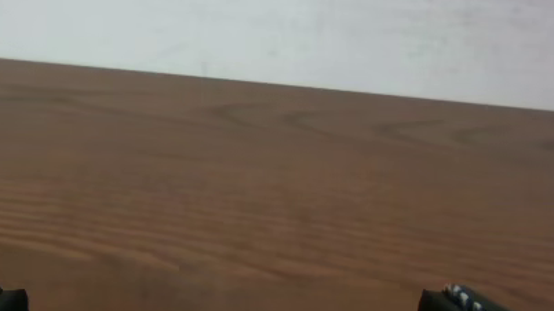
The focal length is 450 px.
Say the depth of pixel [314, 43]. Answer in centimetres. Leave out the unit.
61.0
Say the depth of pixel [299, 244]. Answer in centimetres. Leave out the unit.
36.0
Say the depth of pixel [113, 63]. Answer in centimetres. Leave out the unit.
61.8
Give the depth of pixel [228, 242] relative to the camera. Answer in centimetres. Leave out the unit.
34.9
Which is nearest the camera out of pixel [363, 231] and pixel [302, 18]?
pixel [363, 231]
